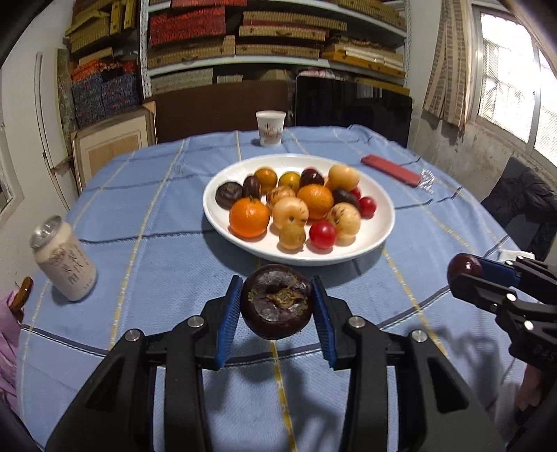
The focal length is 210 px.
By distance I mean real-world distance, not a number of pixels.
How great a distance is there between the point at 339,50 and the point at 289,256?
4.864 feet

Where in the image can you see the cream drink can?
(64,259)

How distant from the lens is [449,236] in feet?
0.87

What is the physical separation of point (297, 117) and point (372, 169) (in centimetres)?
94.9

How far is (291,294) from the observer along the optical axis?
0.10 meters

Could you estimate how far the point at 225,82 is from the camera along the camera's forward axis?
1.06 m

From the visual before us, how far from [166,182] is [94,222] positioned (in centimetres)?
16.2

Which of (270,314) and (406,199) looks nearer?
(270,314)

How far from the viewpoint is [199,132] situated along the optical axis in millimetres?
1140

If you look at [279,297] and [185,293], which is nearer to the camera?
[279,297]

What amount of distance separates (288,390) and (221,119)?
1.32 metres

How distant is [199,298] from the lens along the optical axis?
0.19 m

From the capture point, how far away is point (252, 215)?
0.742ft

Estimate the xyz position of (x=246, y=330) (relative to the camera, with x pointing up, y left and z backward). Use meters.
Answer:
(-0.089, 0.025, -0.171)

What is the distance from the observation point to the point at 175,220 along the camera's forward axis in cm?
27.9

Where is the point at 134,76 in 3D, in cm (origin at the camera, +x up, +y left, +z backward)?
(96.5, 88.9, -86.3)

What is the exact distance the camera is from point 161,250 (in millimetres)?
238

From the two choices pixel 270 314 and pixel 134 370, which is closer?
pixel 134 370
